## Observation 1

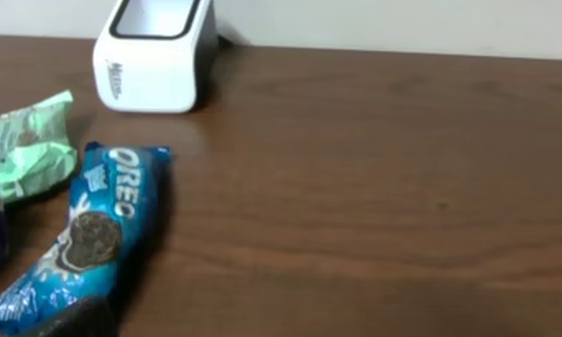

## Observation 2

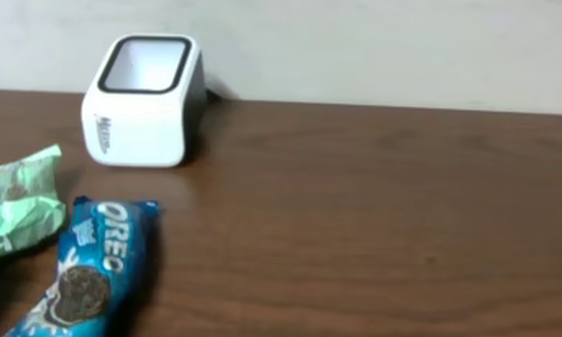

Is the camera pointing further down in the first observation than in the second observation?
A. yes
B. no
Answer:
A
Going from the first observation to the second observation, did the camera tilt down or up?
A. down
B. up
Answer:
B
